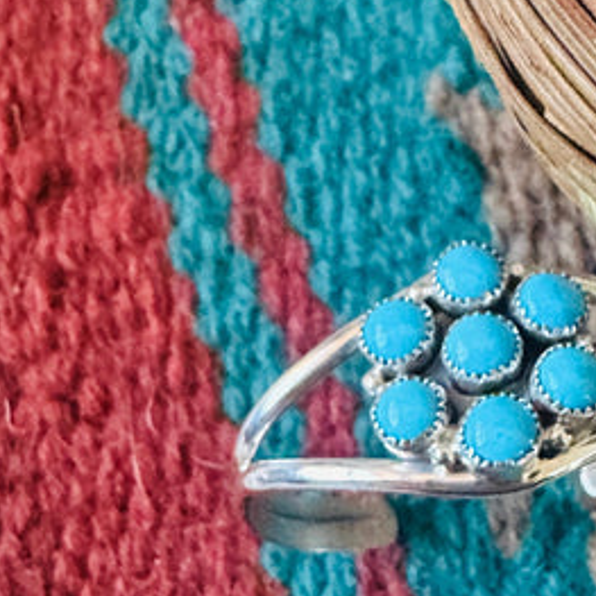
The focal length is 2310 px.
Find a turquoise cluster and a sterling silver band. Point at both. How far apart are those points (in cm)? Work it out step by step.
Turquoise cluster: at (481, 363), depth ≈ 27.4 cm
Sterling silver band: at (585, 454), depth ≈ 27.5 cm
Gap in the image plane ≈ 1.6 cm
Depth gap = 27.5 - 27.4 = 0.1 cm
Straight-line distance = √(gap in the image plane² + depth gap²) = √(1.6² + 0.1²) = 1.6 cm
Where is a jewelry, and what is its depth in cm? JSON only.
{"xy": [486, 402], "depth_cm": 27.1}
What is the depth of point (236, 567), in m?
0.29
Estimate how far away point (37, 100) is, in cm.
31.0
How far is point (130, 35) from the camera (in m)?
0.32
